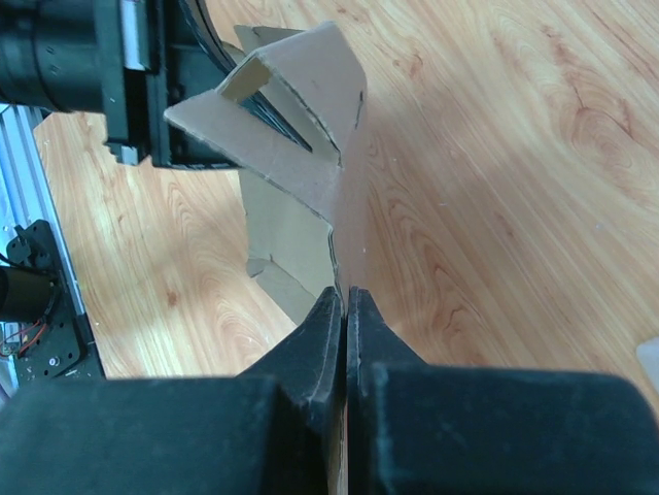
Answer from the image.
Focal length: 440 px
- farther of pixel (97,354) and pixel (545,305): pixel (97,354)
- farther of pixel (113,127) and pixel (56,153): pixel (56,153)
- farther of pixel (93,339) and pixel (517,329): pixel (93,339)
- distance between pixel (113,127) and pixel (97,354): 38.4 centimetres
